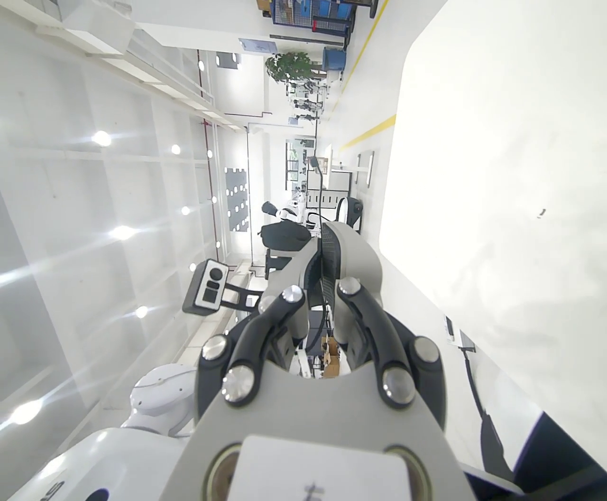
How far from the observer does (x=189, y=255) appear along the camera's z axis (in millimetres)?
6127

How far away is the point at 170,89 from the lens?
5095 millimetres

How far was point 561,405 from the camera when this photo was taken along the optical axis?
0.703 ft

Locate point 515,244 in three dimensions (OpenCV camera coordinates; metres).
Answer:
(0.248, 0.012, 0.270)

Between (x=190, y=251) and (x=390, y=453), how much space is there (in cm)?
725.6

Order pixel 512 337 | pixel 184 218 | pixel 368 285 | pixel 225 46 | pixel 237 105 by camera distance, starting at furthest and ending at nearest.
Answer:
pixel 237 105, pixel 184 218, pixel 225 46, pixel 512 337, pixel 368 285

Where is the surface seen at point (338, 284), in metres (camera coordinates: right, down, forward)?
(0.007, 0.021, 0.088)

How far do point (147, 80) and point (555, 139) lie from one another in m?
7.05

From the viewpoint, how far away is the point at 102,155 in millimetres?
4017

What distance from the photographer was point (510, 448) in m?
0.57

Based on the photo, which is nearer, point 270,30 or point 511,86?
point 511,86

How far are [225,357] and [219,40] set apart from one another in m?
6.39

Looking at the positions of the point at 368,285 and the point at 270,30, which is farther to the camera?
the point at 270,30

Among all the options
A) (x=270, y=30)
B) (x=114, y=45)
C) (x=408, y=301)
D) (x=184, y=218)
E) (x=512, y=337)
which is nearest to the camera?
(x=512, y=337)

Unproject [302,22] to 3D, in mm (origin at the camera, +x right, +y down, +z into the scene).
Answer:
(-383, -4234, 4224)

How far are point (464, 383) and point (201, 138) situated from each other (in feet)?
27.46

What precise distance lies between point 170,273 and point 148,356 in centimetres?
184.3

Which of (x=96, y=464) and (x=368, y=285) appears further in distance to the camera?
(x=96, y=464)

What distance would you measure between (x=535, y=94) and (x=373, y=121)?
3.06 meters

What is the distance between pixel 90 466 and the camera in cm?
28.6

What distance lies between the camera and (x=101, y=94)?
4007mm

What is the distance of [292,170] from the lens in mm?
7473

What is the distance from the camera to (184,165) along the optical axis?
238.35 inches
